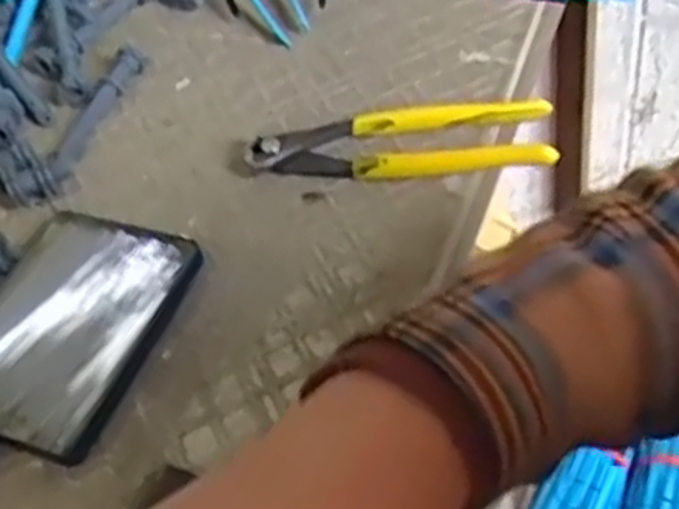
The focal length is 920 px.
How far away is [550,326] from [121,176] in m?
0.337

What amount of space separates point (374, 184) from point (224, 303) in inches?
4.04

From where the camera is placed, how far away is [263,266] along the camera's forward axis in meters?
0.472

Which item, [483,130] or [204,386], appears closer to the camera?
[204,386]

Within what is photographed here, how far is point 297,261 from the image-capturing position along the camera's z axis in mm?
472

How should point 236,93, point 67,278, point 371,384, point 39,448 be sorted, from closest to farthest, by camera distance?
point 371,384
point 39,448
point 67,278
point 236,93

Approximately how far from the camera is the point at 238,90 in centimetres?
56.1

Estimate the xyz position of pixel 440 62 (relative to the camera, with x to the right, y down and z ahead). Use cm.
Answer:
(6.0, -11.4, 54.2)

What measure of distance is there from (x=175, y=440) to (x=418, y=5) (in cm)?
31.8

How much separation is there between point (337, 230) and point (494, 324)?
0.245m

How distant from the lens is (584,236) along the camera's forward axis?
0.275m

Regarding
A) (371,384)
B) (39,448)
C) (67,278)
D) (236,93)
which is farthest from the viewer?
(236,93)

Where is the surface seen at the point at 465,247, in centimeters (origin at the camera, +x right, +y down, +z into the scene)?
(6.4, -0.4, 46.7)

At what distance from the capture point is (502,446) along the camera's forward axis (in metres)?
0.226

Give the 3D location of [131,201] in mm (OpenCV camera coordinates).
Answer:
(-117, -30, 518)

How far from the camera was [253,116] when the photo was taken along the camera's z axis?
544 mm

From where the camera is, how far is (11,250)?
50.4 centimetres

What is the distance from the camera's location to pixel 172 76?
57.8cm

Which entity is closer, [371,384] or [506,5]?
[371,384]

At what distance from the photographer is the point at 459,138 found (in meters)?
0.509

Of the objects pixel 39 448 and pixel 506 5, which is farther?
pixel 506 5

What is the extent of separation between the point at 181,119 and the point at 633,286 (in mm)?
352

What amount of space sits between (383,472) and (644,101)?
0.748 meters
